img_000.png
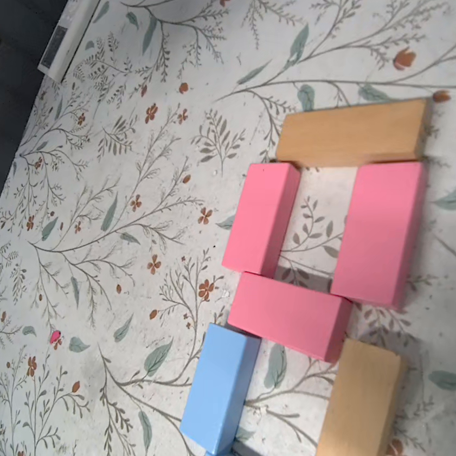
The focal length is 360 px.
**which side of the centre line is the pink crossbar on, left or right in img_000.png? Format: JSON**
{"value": "right"}

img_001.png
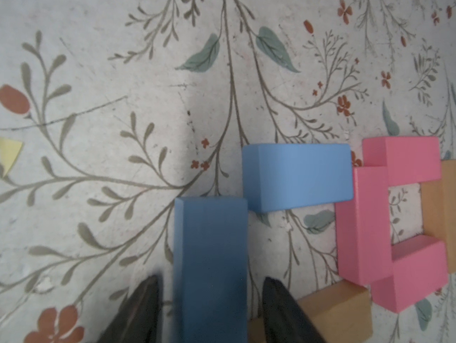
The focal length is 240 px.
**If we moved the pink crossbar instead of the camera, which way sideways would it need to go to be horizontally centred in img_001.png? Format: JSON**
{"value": "left"}

